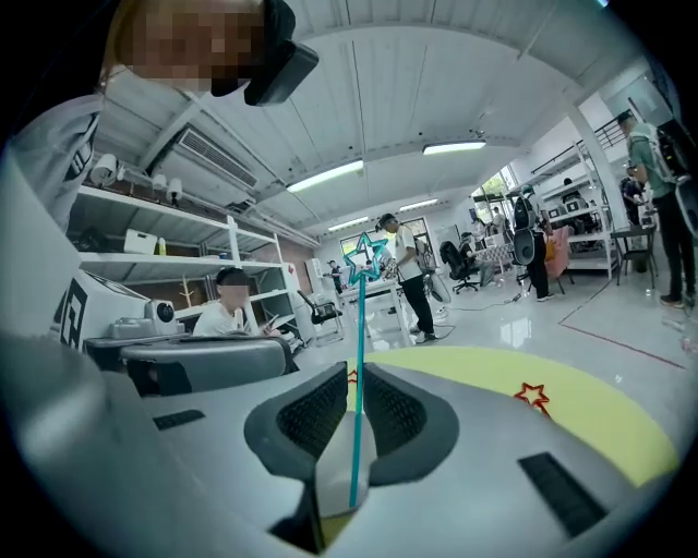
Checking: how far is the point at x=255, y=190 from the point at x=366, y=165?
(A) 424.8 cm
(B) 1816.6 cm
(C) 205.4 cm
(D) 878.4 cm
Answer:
C
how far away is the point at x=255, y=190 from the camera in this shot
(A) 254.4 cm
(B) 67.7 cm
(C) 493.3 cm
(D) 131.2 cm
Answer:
A
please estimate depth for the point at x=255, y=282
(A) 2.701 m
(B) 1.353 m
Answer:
A
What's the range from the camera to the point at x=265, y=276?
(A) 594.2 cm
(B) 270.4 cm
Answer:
B
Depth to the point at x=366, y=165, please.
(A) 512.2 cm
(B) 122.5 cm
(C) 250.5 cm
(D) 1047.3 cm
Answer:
C
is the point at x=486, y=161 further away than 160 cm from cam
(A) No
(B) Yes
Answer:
B
